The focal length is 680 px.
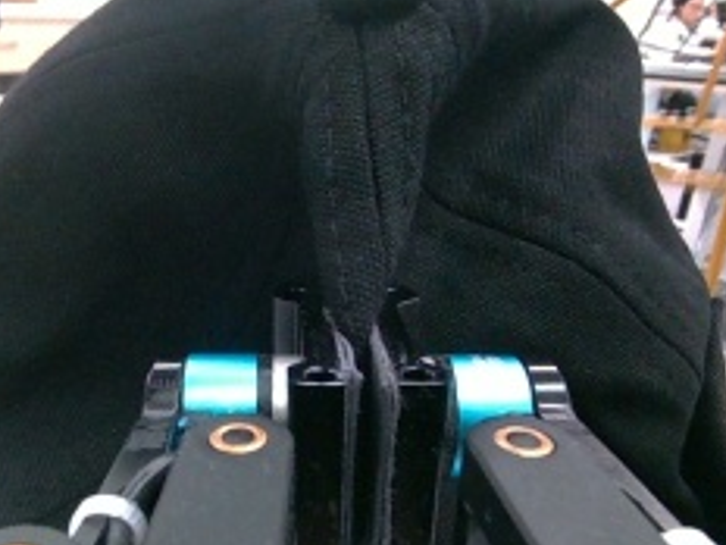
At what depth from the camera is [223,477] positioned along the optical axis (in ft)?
0.216

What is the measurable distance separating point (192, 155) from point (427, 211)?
0.043 meters

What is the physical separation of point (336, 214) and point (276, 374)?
0.025 m

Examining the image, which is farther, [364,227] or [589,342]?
[589,342]

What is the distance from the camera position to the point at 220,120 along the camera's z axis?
0.115 meters

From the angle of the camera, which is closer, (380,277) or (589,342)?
(380,277)

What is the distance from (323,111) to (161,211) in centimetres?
4.0

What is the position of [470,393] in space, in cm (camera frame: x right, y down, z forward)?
(1.3, 1.5, 8.7)

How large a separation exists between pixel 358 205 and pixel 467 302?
0.121 ft

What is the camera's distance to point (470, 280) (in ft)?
0.415

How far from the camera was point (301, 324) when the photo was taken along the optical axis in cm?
10.4

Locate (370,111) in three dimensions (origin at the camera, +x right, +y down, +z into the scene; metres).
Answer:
(0.001, -0.023, 0.100)

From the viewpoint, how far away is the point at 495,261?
0.127m

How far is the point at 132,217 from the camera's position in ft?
0.392

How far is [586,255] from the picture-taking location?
4.97 inches

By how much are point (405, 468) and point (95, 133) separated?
0.076 meters

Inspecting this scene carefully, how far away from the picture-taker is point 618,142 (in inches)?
5.58

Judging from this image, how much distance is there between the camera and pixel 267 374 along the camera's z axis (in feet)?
0.289

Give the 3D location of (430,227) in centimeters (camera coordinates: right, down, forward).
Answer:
(1.2, -0.8, 12.7)
